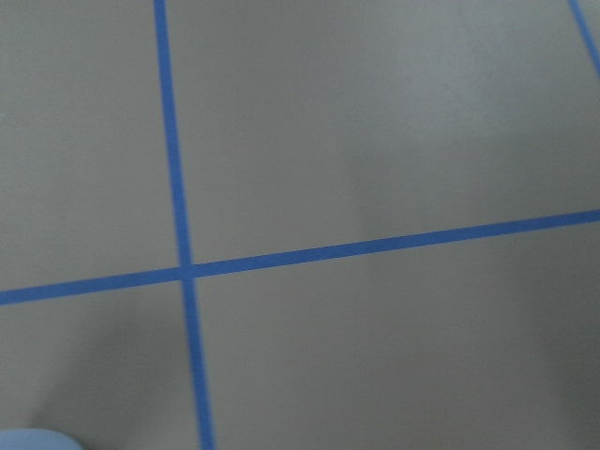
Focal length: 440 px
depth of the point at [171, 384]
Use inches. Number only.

12.0

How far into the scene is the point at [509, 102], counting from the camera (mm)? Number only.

391

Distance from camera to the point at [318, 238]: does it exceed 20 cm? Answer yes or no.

Yes.

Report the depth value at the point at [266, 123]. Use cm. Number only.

36.4

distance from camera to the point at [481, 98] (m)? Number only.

0.390

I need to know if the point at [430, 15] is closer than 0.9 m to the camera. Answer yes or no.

Yes.

